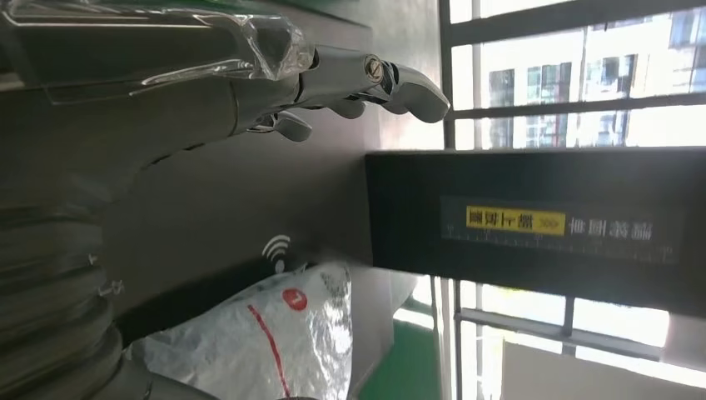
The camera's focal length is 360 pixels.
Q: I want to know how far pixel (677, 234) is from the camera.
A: Approximately 29.2 centimeters.
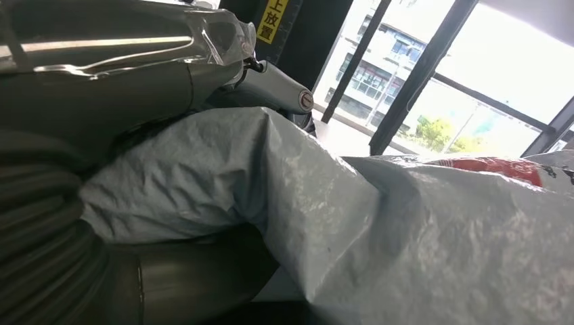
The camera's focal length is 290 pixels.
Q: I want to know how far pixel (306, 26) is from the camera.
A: Approximately 32.4 centimeters.
